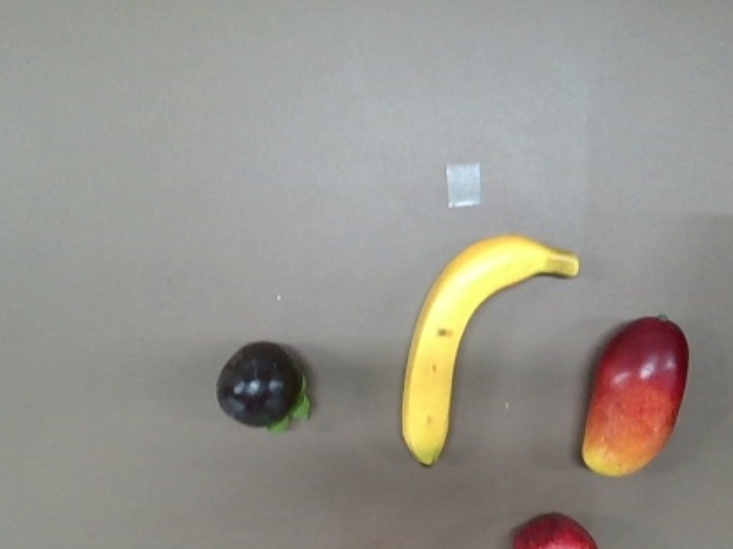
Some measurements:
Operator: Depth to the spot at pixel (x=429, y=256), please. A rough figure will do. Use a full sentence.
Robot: The depth of the spot at pixel (x=429, y=256) is 20 in.
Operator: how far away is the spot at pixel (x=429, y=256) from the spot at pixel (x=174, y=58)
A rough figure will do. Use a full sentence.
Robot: Between the spot at pixel (x=174, y=58) and the spot at pixel (x=429, y=256), the distance is 9 in.
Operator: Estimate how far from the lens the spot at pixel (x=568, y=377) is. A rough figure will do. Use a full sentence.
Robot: From the viewpoint of this photo, the spot at pixel (x=568, y=377) is 20 in away.
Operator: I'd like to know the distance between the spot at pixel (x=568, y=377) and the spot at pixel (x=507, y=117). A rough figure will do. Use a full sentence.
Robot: Going straight from the spot at pixel (x=568, y=377) to the spot at pixel (x=507, y=117) covers 8 in.
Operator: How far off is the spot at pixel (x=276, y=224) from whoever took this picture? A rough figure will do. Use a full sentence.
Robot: From where the picture was taken, the spot at pixel (x=276, y=224) is about 20 in away.
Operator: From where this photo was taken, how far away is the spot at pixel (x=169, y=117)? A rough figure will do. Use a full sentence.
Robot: Along the camera's viewing axis, the spot at pixel (x=169, y=117) is 21 in out.
